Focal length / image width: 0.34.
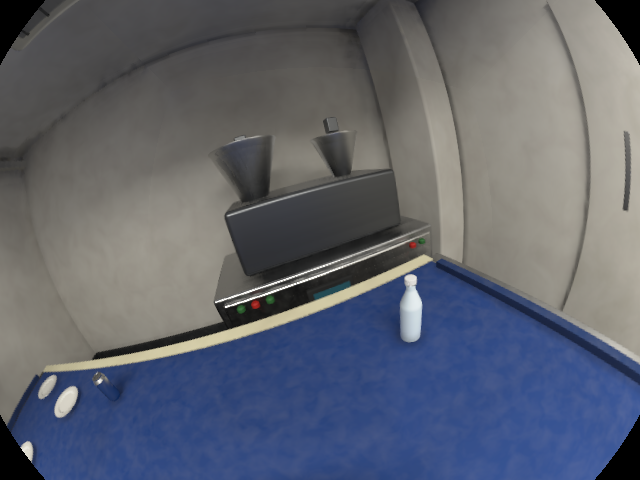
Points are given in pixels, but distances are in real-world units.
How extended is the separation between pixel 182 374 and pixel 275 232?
2.801 feet

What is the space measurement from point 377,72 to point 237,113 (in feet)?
5.019

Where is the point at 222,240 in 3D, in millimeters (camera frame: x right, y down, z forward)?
(-979, 5, 2060)

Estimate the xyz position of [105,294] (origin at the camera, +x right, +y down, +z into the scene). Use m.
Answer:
(-2.595, 0.659, 1.694)

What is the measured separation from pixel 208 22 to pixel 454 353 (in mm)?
2786

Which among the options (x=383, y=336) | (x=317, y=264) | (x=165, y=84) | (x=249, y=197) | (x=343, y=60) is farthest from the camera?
(x=343, y=60)

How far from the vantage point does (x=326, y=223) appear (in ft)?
4.214

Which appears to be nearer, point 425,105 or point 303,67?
point 425,105

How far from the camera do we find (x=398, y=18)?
1.191 metres

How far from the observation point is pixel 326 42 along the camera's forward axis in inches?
70.34

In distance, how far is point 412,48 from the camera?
1.317 m

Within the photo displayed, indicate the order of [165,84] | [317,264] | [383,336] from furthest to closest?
[165,84] → [317,264] → [383,336]

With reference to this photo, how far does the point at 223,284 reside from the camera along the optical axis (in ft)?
3.959

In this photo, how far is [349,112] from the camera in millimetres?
2110

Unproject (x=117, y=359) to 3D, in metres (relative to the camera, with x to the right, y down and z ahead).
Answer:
(-0.998, 0.589, 0.635)

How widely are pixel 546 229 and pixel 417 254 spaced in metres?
1.221

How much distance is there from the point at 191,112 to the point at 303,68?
4.040 ft

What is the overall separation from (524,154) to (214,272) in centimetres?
308.1

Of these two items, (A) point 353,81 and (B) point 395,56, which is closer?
(B) point 395,56

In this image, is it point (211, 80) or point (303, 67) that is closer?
point (211, 80)

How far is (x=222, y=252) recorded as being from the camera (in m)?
2.089

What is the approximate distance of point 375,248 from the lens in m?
1.260

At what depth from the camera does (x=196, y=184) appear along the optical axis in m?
1.838
